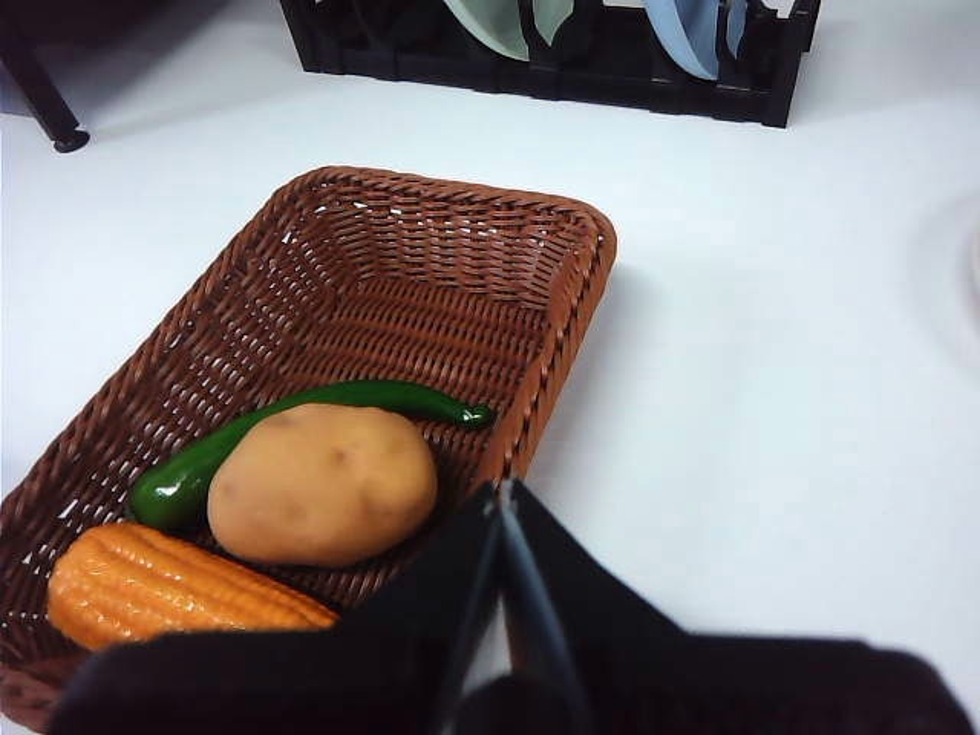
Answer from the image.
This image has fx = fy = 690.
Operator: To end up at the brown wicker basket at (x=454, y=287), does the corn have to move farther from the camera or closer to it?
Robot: farther
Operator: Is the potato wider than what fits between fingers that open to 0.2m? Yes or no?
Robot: no
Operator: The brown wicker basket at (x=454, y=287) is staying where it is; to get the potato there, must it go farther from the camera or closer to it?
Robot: farther
